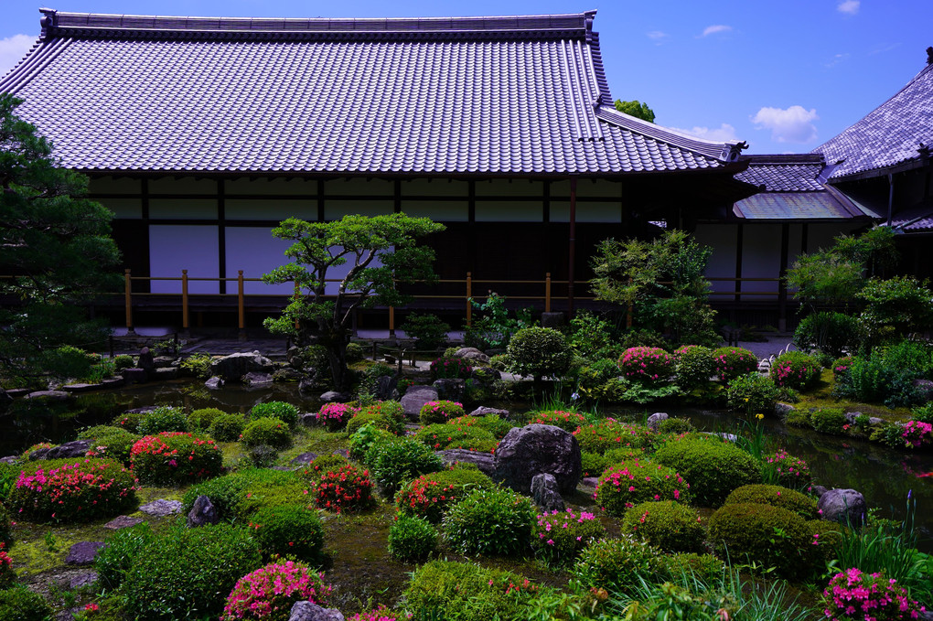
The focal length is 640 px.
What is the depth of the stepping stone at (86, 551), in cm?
545.7
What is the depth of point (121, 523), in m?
6.11
